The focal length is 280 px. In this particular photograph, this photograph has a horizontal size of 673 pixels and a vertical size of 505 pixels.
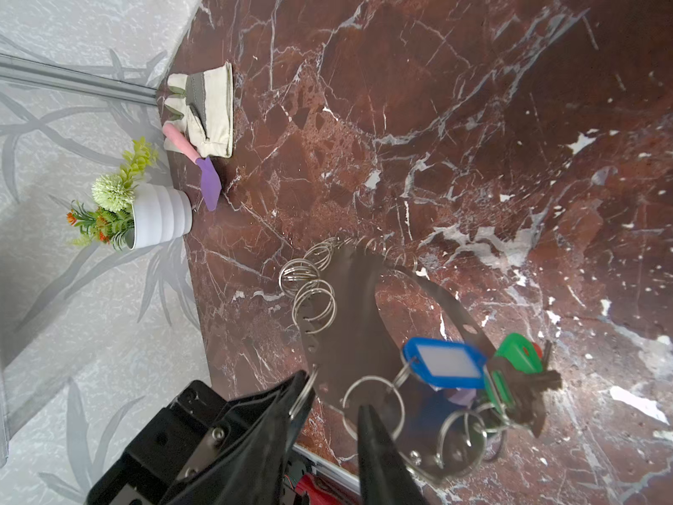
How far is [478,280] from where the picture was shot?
24.4 centimetres

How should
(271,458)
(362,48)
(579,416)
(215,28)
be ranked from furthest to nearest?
1. (215,28)
2. (362,48)
3. (579,416)
4. (271,458)

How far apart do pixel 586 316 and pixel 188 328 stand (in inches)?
30.14

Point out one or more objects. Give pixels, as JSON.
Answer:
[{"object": "blue tag", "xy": [444, 361]}, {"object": "keyring", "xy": [356, 314]}]

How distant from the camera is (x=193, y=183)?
1.906 ft

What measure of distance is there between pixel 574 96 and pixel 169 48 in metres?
0.721

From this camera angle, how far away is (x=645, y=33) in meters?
0.172

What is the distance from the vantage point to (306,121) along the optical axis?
1.138 ft

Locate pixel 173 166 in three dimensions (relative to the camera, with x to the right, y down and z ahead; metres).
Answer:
(-0.384, -0.189, 0.641)

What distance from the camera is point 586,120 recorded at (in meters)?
0.191

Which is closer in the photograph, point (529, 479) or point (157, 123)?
point (529, 479)

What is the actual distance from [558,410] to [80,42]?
0.877 m

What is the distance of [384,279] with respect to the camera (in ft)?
0.998

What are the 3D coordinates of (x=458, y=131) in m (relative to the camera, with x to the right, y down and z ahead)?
(0.097, -0.092, 0.239)

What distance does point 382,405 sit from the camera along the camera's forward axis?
11.9 centimetres

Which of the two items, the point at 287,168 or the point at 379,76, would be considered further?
the point at 287,168

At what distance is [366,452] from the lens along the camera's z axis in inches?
2.95

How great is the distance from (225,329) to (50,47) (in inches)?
24.21
